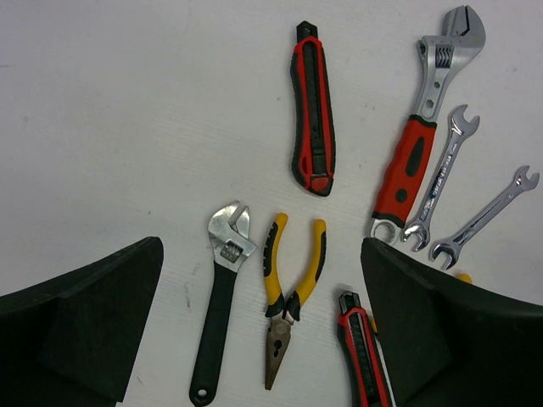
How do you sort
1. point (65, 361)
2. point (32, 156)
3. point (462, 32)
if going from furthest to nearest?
point (462, 32) > point (32, 156) > point (65, 361)

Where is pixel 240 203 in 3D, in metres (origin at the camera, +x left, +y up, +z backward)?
(0.030, 0.004, -0.303)

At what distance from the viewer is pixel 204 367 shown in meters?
0.297

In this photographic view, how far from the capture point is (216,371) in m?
0.300

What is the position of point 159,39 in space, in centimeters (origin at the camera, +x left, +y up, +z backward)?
(10.3, 15.3, -29.8)

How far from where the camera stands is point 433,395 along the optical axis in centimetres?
8.4

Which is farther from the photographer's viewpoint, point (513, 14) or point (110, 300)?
point (513, 14)

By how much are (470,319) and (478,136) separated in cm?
33.8

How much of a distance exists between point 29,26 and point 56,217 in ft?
0.546

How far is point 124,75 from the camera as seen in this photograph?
0.294m

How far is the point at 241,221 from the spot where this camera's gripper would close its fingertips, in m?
0.150

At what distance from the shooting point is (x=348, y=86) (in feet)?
1.053

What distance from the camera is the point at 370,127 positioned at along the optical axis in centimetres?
32.4

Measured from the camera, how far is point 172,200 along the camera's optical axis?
11.80 inches

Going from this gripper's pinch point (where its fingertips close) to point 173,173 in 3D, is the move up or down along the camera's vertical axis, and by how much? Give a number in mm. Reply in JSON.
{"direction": "up", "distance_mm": 48}

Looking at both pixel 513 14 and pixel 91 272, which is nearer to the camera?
pixel 91 272

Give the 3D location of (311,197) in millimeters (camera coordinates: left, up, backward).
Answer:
(-36, 10, -317)

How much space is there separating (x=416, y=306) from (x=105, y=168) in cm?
28.2

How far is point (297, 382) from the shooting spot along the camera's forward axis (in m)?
0.316

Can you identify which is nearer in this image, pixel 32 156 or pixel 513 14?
pixel 32 156

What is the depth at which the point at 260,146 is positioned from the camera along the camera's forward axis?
310 millimetres

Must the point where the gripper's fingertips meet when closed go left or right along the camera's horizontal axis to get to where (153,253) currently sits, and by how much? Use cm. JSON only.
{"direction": "left", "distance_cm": 4.5}

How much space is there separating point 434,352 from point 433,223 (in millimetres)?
280

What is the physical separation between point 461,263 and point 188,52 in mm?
339

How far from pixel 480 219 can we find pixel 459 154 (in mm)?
70

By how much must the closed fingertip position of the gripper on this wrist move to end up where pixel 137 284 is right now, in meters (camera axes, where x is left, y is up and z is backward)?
(0.045, -0.012, 0.026)

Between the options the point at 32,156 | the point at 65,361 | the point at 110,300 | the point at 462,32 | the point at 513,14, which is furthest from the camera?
the point at 513,14
